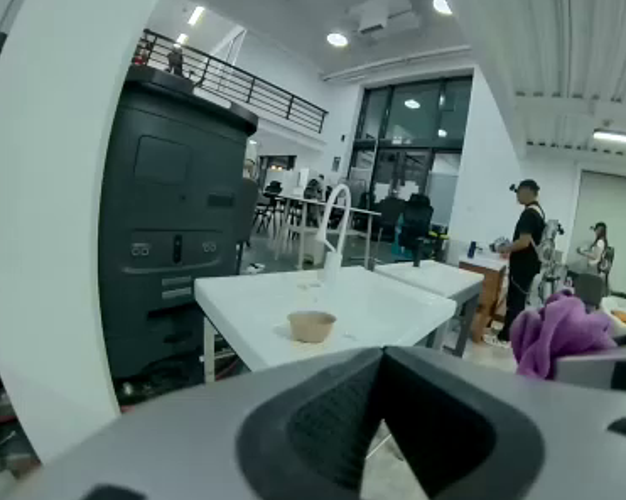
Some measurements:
Range to the spot at pixel column 571, row 217? 2.63 m.
Range to the spot at pixel column 517, row 68? 1.52 m.
Range to the spot at pixel column 410, row 51? 4.09 m.
Range to the spot at pixel column 341, row 70? 5.29 m.
Range to the spot at pixel column 333, row 54? 5.05 m.
Range to the spot at pixel column 496, row 85? 1.74 m.
From where this photo was taken, how far away is the spot at pixel column 420, row 12? 3.03 m.
